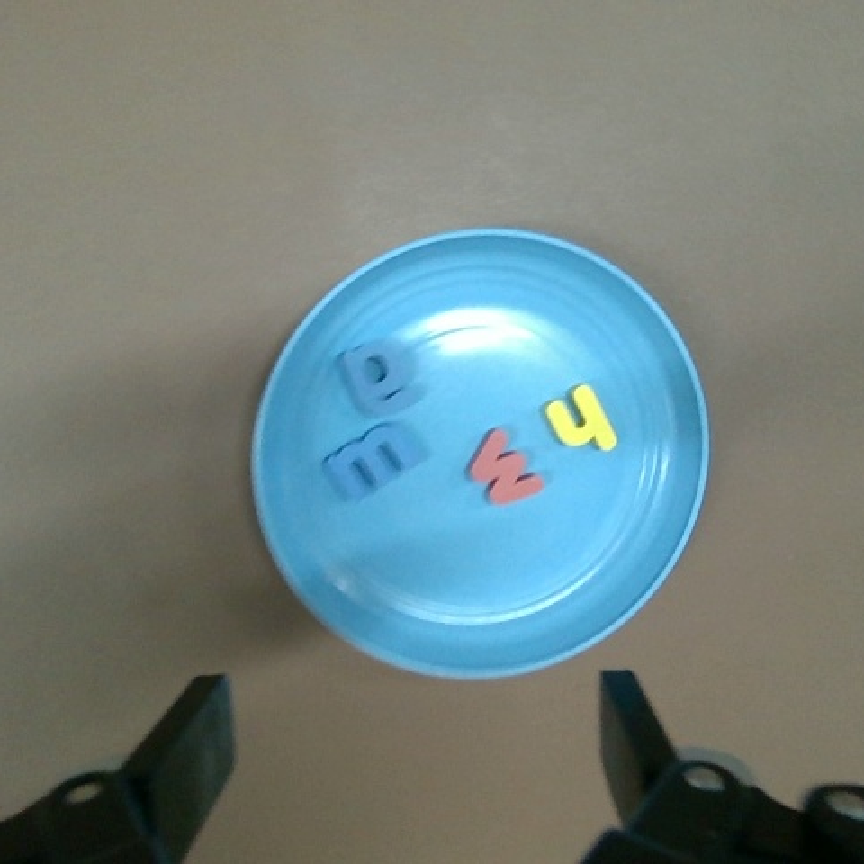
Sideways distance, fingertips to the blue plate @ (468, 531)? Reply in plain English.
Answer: Measured sideways from the fingers, the position of the blue plate @ (468, 531) is 0.6 in right.
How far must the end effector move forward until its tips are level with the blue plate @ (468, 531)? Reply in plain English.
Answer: For the fingertips to be even with the blue plate @ (468, 531), the arm must advance 6.2 in.
